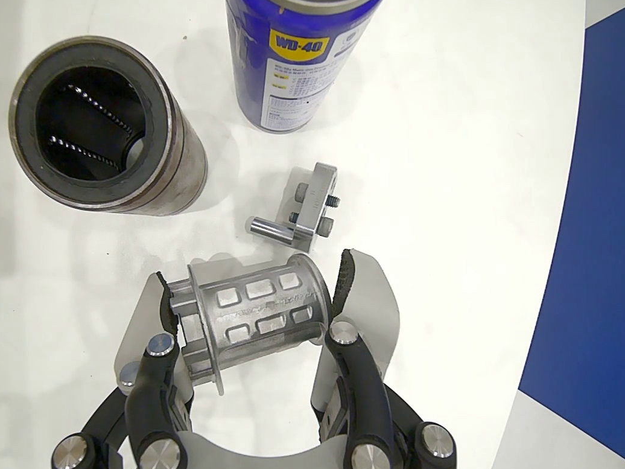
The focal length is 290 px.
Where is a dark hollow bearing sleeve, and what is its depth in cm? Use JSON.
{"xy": [105, 131], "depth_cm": 11.5}
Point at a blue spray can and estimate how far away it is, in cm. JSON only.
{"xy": [300, 41], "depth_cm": 7.5}
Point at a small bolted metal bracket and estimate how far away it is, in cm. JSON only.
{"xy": [305, 211], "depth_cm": 13.5}
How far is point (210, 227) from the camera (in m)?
0.158
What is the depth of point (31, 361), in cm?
16.2
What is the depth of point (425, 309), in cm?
17.4
